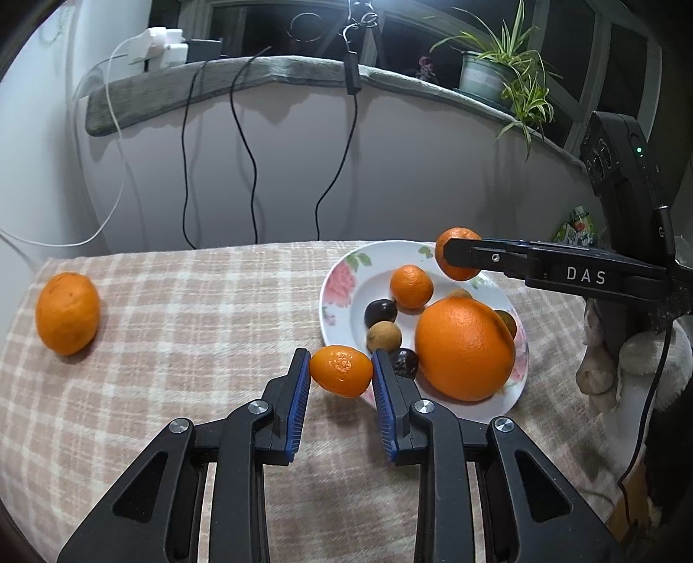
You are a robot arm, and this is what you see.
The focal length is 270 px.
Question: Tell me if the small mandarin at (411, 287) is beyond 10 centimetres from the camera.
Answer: yes

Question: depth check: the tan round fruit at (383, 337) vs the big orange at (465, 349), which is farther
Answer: That would be the tan round fruit.

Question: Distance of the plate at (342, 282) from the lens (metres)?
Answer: The camera is 0.208 metres from the plate at (342, 282).

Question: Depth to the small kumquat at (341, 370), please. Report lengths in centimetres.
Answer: 11.0 centimetres.

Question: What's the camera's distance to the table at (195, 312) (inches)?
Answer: Roughly 7.8 inches.

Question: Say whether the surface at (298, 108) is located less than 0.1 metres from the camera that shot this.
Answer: no

